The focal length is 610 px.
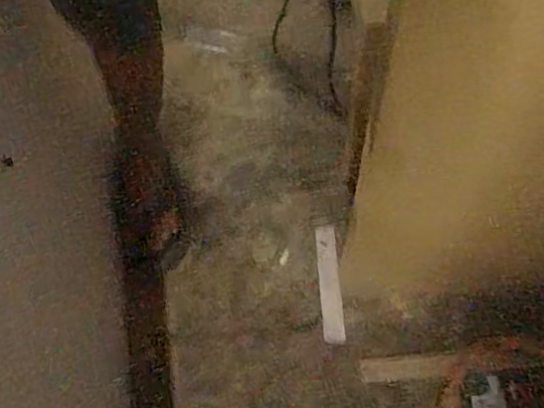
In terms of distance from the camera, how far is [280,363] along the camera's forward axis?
3.207 ft

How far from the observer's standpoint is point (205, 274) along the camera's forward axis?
1.028m

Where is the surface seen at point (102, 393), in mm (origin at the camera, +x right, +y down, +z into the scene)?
(-255, 285, 906)

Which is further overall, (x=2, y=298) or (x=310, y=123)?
(x=310, y=123)

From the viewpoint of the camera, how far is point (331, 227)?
1.049 metres

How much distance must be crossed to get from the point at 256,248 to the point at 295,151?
206 millimetres

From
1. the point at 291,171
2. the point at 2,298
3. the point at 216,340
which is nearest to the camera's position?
the point at 2,298

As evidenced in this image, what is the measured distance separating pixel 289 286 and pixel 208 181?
252 millimetres

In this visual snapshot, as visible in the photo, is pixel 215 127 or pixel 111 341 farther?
pixel 215 127

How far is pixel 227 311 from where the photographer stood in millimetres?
1006

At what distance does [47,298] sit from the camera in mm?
923

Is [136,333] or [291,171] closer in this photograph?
[136,333]

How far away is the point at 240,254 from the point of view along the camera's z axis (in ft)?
3.446

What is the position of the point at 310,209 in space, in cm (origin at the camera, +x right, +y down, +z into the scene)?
(6.9, 1.0, 107.8)

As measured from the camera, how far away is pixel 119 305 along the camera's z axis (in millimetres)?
965

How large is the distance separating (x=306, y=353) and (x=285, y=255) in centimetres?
17.1

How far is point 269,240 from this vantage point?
1063 millimetres

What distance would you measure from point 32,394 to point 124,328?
0.163 metres

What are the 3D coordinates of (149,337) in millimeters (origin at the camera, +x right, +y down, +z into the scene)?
(-194, 212, 956)

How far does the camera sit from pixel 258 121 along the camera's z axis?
1.182 meters

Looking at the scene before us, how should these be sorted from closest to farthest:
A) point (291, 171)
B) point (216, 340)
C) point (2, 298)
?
point (2, 298) → point (216, 340) → point (291, 171)

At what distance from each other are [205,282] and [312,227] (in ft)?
0.686

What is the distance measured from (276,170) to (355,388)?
0.413 metres
